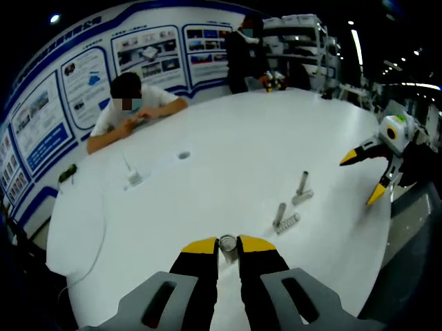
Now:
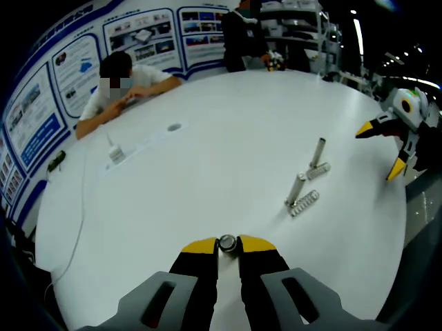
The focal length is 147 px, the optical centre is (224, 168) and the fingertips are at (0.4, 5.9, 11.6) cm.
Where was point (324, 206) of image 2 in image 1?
[305, 226]
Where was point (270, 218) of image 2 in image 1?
[260, 234]
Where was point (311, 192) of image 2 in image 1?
[294, 214]
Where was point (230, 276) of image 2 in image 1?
[230, 276]
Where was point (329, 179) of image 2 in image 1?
[311, 204]
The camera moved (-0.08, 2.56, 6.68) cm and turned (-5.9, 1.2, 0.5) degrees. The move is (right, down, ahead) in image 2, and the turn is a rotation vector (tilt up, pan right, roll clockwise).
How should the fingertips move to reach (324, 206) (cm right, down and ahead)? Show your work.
Same point in image 1: (305, 226)
Lens distortion: too large to triangulate
Estimated depth ≈ 17.1 cm
Right of the camera ≈ 14.3 cm
Down from the camera ≈ 5.4 cm
From the fingertips = (right, down, depth) - fingertips = (14.3, 5.4, 17.1) - (0.4, 5.9, 11.6) = (13.9, -0.5, 5.5) cm
Between the fingers? no
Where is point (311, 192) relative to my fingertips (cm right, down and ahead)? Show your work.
Same point in image 1: (294, 214)
Lens distortion: too large to triangulate
Estimated depth ≈ 18.4 cm
Right of the camera ≈ 12.5 cm
Down from the camera ≈ 3.4 cm
From the fingertips = (right, down, depth) - fingertips = (12.5, 3.4, 18.4) - (0.4, 5.9, 11.6) = (12.1, -2.5, 6.8) cm
Between the fingers? no
